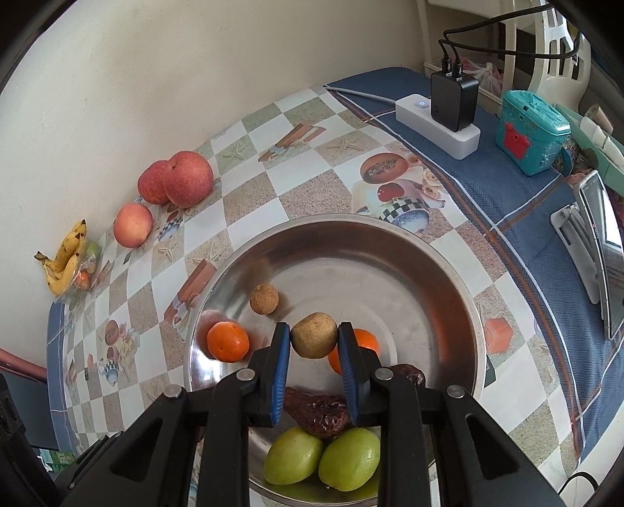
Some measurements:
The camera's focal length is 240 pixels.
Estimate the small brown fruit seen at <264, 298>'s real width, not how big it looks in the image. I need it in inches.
About 1.0 inches, judging by the image.
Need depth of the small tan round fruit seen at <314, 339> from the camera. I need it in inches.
4.4 inches, roughly.
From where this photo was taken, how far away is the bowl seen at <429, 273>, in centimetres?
Roughly 15.7 centimetres from the viewpoint.
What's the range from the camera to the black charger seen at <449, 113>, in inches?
Its depth is about 7.2 inches.
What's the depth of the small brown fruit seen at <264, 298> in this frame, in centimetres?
19.0 centimetres, roughly.
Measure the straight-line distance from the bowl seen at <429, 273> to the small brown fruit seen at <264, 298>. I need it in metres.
Approximately 0.128 metres.
